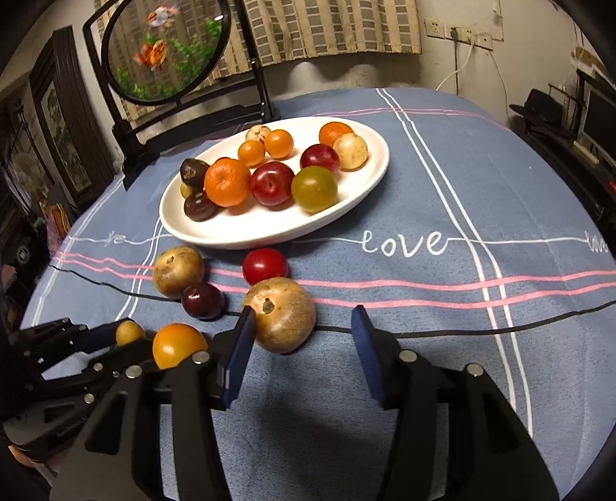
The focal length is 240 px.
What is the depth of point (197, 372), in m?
0.07
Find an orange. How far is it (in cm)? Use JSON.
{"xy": [227, 178], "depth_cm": 19.4}
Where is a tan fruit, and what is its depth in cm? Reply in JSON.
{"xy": [285, 310], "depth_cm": 12.5}
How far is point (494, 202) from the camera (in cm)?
16.4
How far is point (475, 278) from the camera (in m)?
0.13
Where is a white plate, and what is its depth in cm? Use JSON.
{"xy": [249, 225], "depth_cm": 21.0}
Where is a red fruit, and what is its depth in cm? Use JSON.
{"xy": [264, 263], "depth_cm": 15.4}
